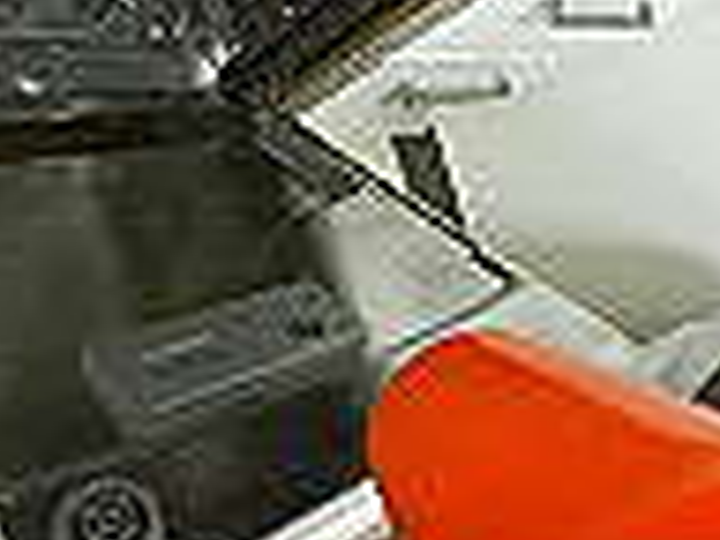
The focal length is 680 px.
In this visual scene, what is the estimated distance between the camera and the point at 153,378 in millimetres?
433

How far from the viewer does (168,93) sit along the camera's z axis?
0.937 metres

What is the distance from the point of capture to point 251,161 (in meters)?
0.822

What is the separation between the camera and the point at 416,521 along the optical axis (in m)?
0.132

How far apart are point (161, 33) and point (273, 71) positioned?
175mm

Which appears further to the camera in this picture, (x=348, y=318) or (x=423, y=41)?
(x=423, y=41)

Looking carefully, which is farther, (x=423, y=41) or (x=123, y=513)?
(x=423, y=41)

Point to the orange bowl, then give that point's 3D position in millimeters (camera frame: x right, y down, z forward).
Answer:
(603, 468), at (37, 31, 108)

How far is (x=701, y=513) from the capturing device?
10.0cm

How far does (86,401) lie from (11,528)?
10.1 cm

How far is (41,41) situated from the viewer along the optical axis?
2.756ft

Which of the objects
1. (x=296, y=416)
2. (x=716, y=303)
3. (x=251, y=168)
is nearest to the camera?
(x=296, y=416)

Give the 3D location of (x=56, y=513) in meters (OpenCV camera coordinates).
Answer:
(-0.153, 0.123, 0.327)

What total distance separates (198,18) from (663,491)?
3.227 ft

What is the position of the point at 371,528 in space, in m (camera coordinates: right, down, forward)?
(0.006, 0.146, 0.385)

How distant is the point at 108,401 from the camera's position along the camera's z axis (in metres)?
0.415

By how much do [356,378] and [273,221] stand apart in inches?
11.27

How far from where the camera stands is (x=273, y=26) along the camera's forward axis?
35.08 inches
